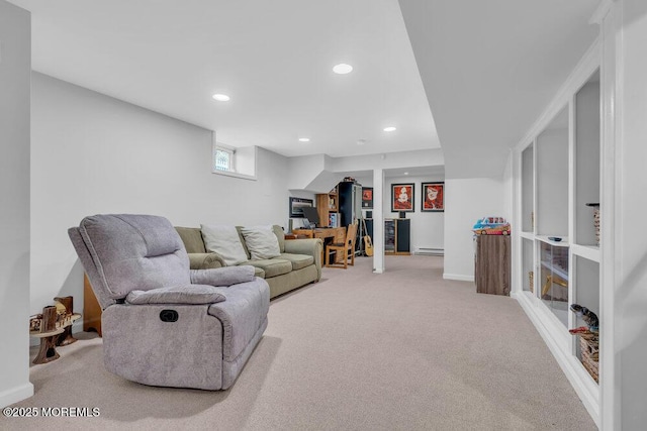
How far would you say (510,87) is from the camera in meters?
2.07

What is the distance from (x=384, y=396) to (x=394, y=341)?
2.54 feet

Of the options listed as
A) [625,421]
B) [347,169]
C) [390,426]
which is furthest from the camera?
[347,169]

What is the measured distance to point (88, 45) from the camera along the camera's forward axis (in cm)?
216

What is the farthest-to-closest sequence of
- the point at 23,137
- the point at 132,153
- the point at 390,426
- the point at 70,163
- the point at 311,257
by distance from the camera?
the point at 311,257, the point at 132,153, the point at 70,163, the point at 23,137, the point at 390,426

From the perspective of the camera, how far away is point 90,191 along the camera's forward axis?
291 cm

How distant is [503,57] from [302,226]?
16.0 ft

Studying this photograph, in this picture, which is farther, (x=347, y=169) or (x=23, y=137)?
(x=347, y=169)

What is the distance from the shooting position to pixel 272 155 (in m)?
5.54

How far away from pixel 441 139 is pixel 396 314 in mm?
1821

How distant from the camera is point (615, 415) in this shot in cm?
116

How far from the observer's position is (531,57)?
1.66 m

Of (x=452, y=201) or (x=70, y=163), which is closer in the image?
(x=70, y=163)

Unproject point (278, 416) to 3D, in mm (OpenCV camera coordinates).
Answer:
(-217, 972, 1543)

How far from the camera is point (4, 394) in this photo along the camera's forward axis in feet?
5.43

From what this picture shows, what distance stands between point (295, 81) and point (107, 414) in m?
2.55

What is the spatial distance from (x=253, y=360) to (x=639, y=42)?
8.03 ft

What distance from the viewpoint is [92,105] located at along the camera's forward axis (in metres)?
2.92

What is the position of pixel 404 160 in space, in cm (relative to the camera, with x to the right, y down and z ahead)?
(142, -96, 559)

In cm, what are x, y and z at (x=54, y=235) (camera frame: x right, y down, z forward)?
(-224, 17, 265)

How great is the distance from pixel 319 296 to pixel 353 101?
2.27m

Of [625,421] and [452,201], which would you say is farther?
[452,201]

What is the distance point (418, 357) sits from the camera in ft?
7.12
